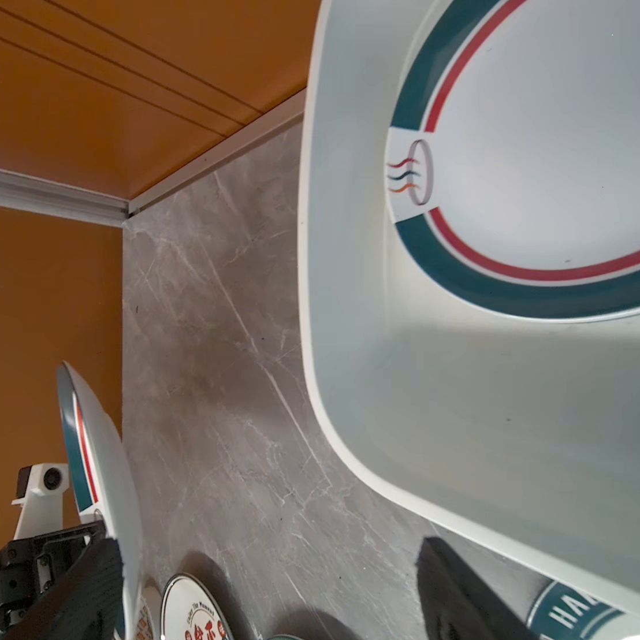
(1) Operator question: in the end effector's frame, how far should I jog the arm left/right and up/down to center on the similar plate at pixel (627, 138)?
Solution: 17.4 cm to the right, then 8.2 cm up
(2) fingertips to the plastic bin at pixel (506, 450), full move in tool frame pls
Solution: 14.9 cm to the right, then 7.9 cm down, then 12.1 cm forward
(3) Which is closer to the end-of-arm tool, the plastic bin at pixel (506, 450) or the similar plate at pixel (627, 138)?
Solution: plastic bin
